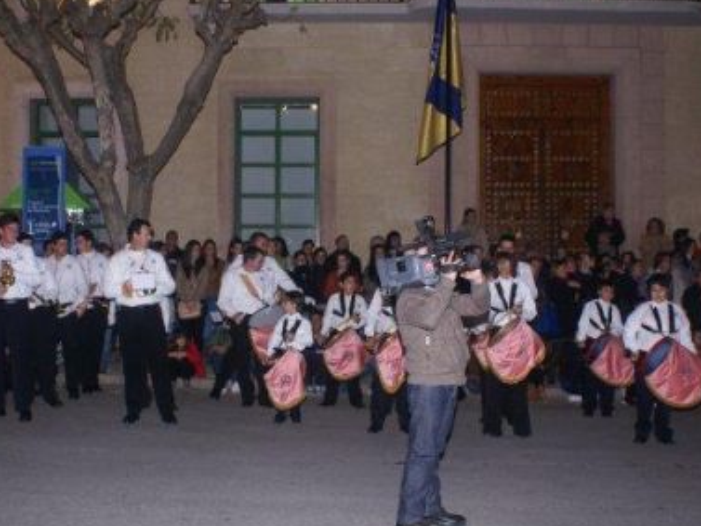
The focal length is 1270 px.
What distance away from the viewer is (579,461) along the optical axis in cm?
1044

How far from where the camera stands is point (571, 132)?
21.5 metres

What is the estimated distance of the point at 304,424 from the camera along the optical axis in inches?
497

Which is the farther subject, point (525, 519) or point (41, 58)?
point (41, 58)

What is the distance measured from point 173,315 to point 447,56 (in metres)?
5.59

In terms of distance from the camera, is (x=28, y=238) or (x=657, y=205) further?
(x=657, y=205)

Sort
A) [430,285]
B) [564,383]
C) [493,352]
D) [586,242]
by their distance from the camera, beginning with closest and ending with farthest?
[430,285], [493,352], [564,383], [586,242]

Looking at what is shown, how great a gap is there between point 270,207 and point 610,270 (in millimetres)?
7394

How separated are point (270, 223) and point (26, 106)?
4.53m

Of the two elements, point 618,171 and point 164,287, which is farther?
point 618,171

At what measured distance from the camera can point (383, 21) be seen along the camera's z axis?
20808mm

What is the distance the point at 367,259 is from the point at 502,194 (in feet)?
8.33

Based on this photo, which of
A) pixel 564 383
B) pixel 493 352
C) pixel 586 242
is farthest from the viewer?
pixel 586 242

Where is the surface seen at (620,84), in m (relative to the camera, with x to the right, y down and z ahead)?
(4.44, -2.94, 21.04)

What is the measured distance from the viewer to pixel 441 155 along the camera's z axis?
2087 centimetres

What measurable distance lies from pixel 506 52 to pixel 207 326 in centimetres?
717

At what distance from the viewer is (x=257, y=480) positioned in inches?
369

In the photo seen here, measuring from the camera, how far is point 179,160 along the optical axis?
20946 millimetres

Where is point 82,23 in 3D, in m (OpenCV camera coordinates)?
(-3.49, -3.13, 16.41)

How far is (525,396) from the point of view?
39.2 feet

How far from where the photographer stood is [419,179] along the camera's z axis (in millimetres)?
20854

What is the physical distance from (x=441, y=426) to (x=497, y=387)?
4358mm

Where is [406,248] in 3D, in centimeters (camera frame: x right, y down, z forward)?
(34, -9, 778)
